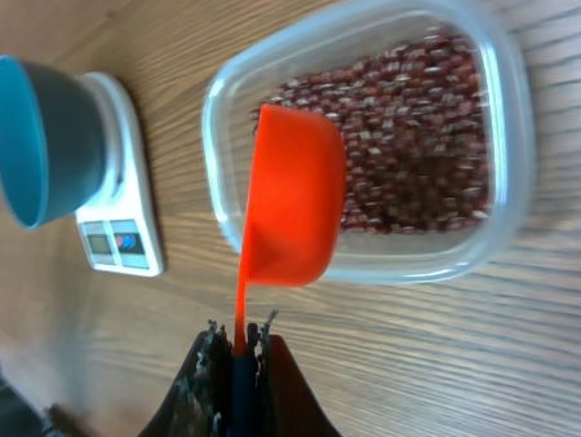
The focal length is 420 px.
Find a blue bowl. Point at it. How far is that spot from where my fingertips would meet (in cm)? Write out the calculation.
Where the fingertips would meet: at (253, 356), depth ≈ 9.5 cm
Blue bowl: at (44, 115), depth ≈ 34.6 cm
Ahead = object depth − fingertip depth = 34.6 − 9.5 = 25.1 cm
Right of the fingertips ≈ -17.4 cm
Down from the fingertips ≈ -10.7 cm
Distance = √(ahead² + right² + down²) = √(25.1² + (-17.4)² + (-10.7)²) = 32.4 cm
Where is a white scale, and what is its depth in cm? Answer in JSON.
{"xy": [116, 217], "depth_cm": 44.9}
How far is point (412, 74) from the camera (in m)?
0.195
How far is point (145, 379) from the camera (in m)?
0.507
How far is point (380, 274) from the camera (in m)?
0.179
